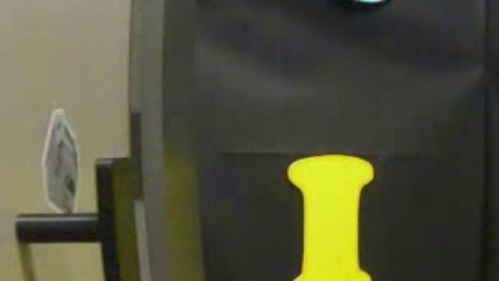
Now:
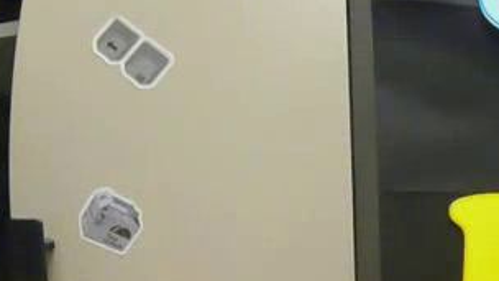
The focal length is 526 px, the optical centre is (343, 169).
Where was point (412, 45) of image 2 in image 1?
[256, 10]
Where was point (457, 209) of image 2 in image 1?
[296, 171]
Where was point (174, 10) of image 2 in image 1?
out of view
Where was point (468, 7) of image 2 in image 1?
out of view
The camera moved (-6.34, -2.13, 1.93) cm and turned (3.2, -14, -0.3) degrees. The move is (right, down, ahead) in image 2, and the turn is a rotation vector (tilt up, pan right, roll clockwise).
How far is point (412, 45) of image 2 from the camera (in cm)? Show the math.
Match in image 1: (256, 10)
Lens distortion: too large to triangulate
Estimated depth ≈ 99.9 cm
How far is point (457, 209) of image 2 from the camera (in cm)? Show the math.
Match in image 1: (296, 171)
Lens distortion: too large to triangulate
Estimated depth ≈ 99.2 cm
